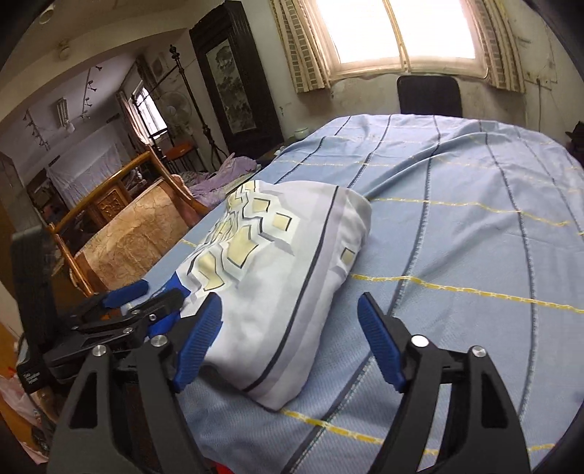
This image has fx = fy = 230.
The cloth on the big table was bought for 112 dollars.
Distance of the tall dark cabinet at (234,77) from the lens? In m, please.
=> about 1.43 metres
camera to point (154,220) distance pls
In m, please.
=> about 0.72 metres
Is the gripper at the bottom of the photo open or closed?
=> The gripper is open, with its fingers spread apart.
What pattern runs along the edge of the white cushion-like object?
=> A checked or diamond pattern
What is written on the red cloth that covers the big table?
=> The cloth is blue-grey, not red, and no writing can be seen on it.
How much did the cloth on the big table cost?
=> 112 dollars
